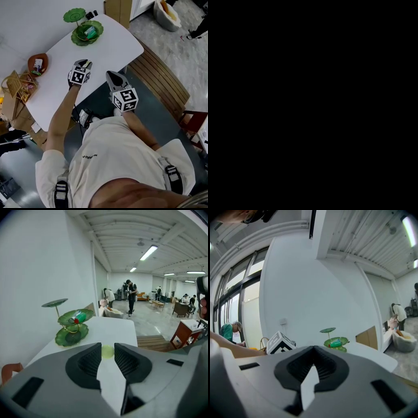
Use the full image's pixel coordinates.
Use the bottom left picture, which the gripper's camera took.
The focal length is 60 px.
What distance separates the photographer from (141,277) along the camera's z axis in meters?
4.59

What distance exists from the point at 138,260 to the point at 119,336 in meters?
4.29

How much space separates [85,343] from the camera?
0.37 meters

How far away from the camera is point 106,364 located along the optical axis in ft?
0.81

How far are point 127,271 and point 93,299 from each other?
509.4cm

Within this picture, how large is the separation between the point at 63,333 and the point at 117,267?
5.36m

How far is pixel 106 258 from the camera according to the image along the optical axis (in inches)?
99.43

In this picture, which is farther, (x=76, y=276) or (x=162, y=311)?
(x=162, y=311)

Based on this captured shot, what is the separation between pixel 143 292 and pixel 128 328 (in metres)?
6.06

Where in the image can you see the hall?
[130,297]

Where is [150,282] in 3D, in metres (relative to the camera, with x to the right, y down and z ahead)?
(4.415, -3.054, 4.594)

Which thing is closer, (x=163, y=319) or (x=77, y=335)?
(x=77, y=335)

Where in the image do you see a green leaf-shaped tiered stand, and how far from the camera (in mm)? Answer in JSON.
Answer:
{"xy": [72, 327], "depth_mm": 486}

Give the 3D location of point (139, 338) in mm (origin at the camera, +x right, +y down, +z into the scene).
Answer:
(912, 641, 1400)

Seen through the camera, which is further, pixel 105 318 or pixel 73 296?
pixel 73 296

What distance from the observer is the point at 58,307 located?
23.73 inches

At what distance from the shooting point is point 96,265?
2.19 metres

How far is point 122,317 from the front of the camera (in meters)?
2.43

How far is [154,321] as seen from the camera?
2.13 m
